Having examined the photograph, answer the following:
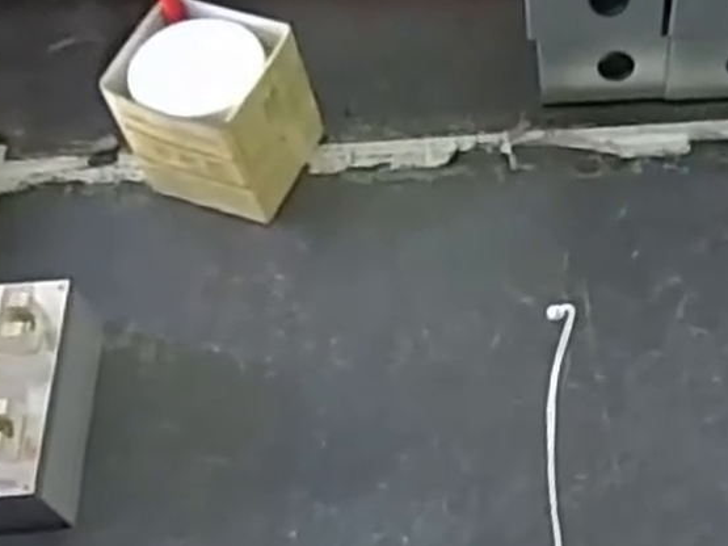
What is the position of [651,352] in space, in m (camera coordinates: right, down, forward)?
(0.209, 0.056, 0.711)

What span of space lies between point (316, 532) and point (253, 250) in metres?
0.237

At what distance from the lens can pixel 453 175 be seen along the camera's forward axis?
83.1 cm

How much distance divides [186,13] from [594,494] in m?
0.471

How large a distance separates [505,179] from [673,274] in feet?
0.522

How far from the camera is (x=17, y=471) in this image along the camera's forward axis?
2.248 ft

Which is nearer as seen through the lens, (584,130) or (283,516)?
(283,516)

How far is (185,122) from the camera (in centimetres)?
76.6

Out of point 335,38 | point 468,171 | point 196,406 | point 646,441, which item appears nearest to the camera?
point 646,441

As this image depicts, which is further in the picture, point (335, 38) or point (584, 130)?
point (335, 38)

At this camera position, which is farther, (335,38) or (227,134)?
(335,38)

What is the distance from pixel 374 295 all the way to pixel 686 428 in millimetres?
256

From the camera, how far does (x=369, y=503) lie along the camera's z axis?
69.2cm

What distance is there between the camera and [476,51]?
89.4 cm

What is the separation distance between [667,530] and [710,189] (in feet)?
0.952

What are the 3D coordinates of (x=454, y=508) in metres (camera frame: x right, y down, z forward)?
(0.061, 0.160, 0.679)

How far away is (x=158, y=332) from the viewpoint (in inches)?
31.18

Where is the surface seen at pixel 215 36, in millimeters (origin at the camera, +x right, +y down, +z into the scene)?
(-100, -170, 801)

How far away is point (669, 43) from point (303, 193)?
0.316 metres

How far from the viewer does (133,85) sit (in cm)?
78.5

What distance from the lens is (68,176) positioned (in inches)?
34.98

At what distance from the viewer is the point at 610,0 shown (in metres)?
0.764

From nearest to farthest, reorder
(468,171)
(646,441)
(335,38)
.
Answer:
1. (646,441)
2. (468,171)
3. (335,38)
